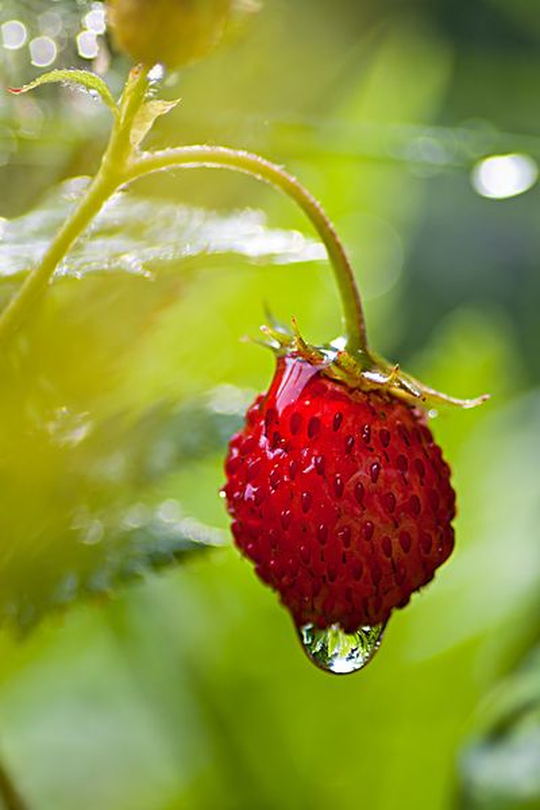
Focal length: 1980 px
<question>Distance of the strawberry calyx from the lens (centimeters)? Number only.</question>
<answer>11</answer>
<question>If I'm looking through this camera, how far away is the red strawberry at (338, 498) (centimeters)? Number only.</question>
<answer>10</answer>
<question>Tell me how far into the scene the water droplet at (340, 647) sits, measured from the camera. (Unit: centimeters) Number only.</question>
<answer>11</answer>
